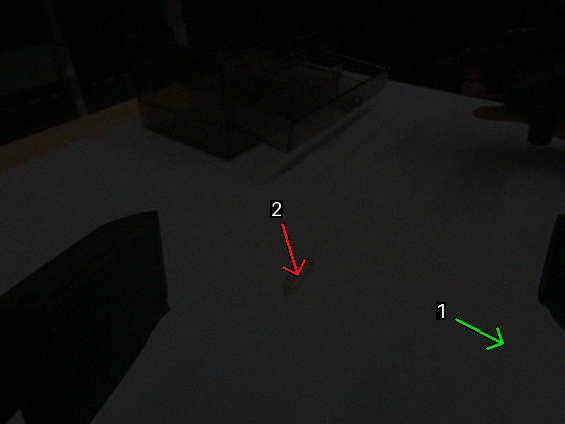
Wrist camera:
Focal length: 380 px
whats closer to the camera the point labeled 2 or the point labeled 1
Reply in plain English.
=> The point labeled 1 is closer.
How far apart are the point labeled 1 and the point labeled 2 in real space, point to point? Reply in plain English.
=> Looks like 14.0 centimetres.
